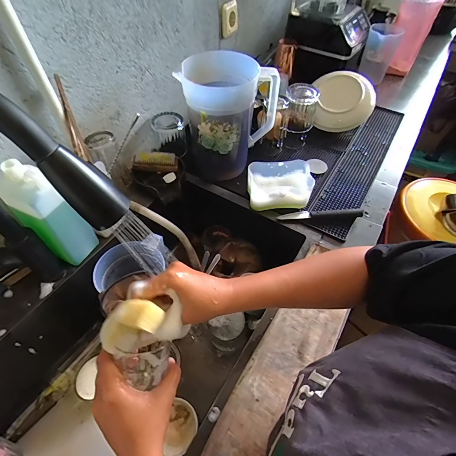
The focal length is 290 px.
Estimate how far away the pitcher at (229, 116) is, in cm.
66.6
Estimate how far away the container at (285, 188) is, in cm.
66.2
